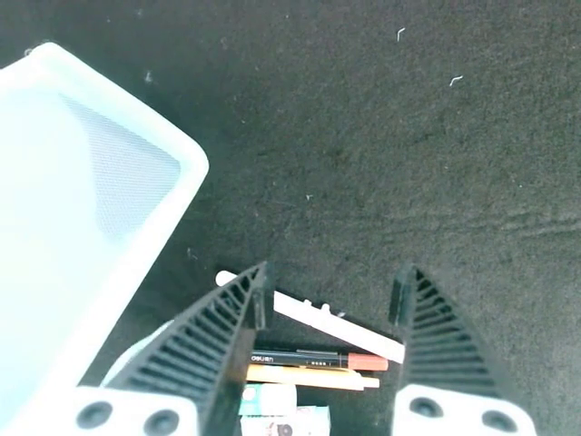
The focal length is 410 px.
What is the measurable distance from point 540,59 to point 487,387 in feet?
0.802

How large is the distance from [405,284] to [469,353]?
3.3 cm

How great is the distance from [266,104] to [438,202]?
0.434 ft

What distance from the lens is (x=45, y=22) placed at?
30.9cm

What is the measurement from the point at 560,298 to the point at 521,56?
0.500ft

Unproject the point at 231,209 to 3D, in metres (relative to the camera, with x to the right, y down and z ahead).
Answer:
(-0.039, -0.002, 0.293)

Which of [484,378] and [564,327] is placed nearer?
[484,378]

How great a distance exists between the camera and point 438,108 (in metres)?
0.264

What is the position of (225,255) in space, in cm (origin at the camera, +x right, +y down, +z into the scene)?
(-4.4, 3.2, 29.6)

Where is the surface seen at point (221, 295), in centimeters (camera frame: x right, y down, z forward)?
(-1.8, 2.4, 11.8)

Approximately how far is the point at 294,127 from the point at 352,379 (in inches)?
6.76

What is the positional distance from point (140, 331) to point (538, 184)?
29.3cm

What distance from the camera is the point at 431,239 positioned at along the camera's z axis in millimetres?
271

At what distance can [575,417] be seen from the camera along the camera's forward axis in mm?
260

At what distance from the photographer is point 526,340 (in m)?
0.264

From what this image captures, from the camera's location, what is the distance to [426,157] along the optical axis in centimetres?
26.8

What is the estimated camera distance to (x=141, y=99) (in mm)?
302

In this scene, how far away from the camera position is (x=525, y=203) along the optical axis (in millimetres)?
260

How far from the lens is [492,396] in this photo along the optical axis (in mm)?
80

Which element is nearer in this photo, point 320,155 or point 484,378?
point 484,378

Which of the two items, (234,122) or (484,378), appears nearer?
(484,378)
